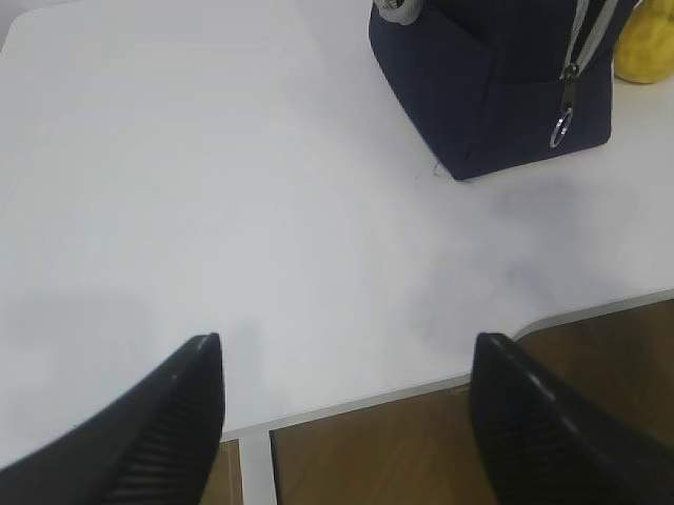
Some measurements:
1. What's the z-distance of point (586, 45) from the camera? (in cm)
33.3 centimetres
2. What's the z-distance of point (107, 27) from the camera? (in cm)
63.5 centimetres
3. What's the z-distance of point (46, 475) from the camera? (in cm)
6.7 centimetres
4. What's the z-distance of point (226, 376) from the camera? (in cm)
35.4 centimetres
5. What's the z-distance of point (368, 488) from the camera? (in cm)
97.7 centimetres
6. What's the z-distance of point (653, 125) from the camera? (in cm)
45.1 centimetres
